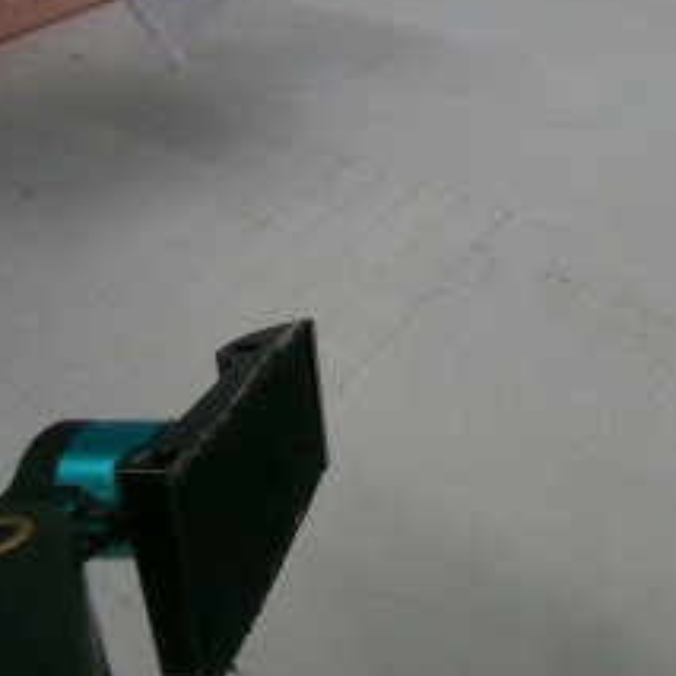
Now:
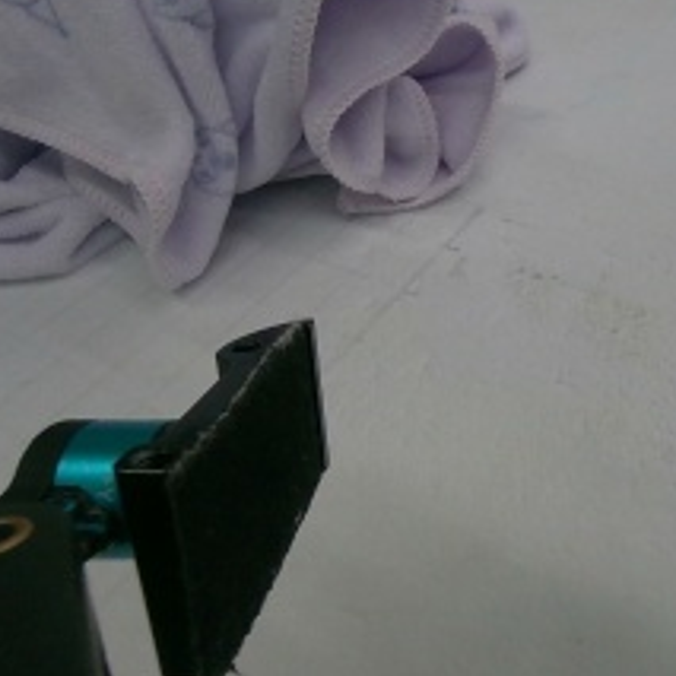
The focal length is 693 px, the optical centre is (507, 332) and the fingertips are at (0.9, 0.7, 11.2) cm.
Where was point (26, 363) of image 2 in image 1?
[66, 347]
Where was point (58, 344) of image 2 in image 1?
[96, 330]
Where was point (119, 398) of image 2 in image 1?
[158, 384]
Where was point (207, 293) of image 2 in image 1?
[240, 286]
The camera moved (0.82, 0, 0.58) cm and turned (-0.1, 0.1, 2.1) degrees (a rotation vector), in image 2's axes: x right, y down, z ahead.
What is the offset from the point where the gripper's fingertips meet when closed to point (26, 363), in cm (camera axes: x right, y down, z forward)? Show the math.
Match in image 1: (66, 347)
Lens distortion: small
Corrected for the turn = (66, 347) rotated by (0.1, -0.1, -2.1) degrees = (65, 362)
Disparity in x = 65 − 26 = 39 px
Pixels from centre = 65 − 507 = -442 px
Depth = (focal length × move right − pixels from centre × move ahead) / disparity = (693 × 0.82 − (-442) × 0.58) / 39 = (568.26 − (-256.36)) / 39 = 824.62 / 39 = 21.1 cm
Right of the camera ≈ -14.8 cm
Down from the camera ≈ 1.0 cm
Offset = (right, down, depth) − fingertips = (-14.8, 1.0, 21.1) − (0.9, 0.7, 11.2) = (-15.7, 0.3, 9.9) cm
Would the fingertips close on that exact spot? no
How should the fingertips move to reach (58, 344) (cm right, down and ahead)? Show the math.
Match in image 1: (96, 330)
Lens distortion: small
Corrected for the turn = (96, 330) rotated by (0.1, -0.1, -2.1) degrees = (95, 344)
Disparity in x = 95 − 58 = 37 px
Pixels from centre = 95 − 507 = -412 px
Depth = (focal length × move right − pixels from centre × move ahead) / disparity = (693 × 0.82 − (-412) × 0.58) / 37 = (568.26 − (-238.96)) / 37 = 807.22 / 37 = 21.8 cm
Right of the camera ≈ -14.3 cm
Down from the camera ≈ 0.4 cm
Offset = (right, down, depth) − fingertips = (-14.3, 0.4, 21.8) − (0.9, 0.7, 11.2) = (-15.2, -0.3, 10.6) cm
Would the fingertips close on that exact spot? no
